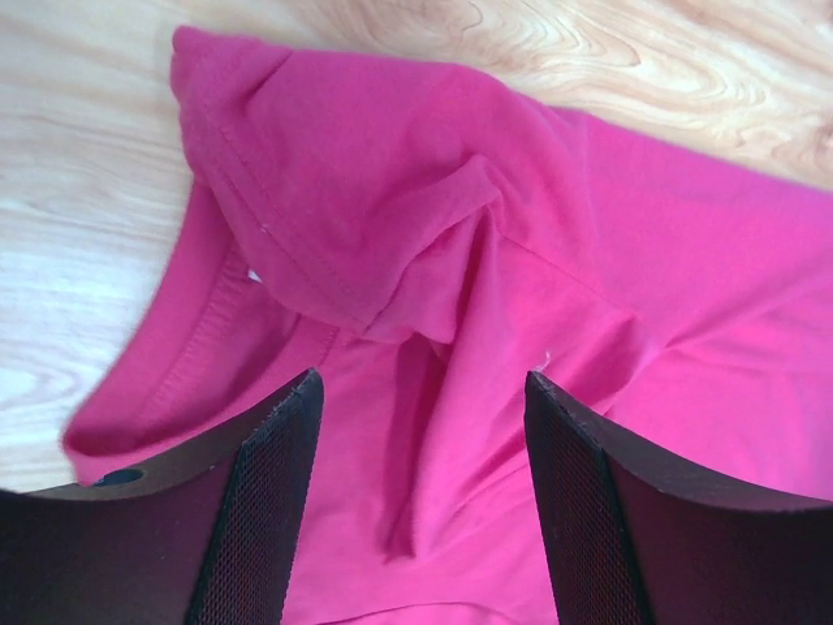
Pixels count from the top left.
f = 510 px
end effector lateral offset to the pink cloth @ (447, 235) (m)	right: 0.009
